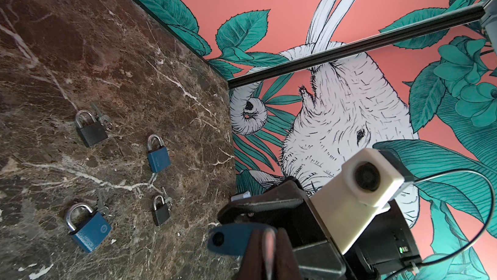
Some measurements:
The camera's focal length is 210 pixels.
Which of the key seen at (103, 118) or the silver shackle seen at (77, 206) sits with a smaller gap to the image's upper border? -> The key
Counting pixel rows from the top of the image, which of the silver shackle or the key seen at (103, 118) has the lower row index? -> The key
